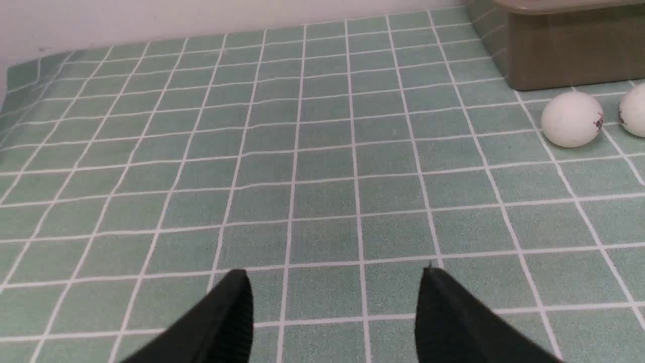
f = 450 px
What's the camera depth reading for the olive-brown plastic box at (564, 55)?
~362 mm
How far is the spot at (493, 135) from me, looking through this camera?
~361 mm
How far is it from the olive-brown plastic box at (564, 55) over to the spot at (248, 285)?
~351 mm
